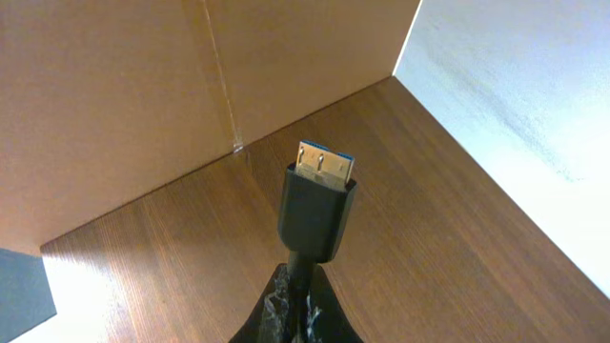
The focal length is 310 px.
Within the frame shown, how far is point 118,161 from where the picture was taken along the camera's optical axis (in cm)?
47.9

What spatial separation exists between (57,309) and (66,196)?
0.606 feet

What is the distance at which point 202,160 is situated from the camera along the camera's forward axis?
0.60m

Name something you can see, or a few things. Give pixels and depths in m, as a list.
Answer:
- cardboard wall (113, 86): 0.375 m
- white wall (516, 113): 0.535 m

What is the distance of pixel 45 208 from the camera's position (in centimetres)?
46.7

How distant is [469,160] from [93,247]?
751 mm

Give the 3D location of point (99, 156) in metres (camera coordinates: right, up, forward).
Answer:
(-0.301, 0.023, 0.448)

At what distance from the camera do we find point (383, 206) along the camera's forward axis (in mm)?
604

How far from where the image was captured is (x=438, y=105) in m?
0.68

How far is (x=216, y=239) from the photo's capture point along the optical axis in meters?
0.56

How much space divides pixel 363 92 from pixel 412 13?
192mm

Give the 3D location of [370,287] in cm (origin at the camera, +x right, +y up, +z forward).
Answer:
(11.1, -19.9, 53.3)

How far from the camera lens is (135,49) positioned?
1.161 ft

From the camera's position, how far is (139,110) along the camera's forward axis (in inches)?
16.77

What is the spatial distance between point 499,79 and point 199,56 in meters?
0.49

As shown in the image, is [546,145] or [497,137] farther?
[497,137]

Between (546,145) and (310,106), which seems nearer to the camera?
(546,145)

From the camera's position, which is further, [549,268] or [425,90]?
[425,90]
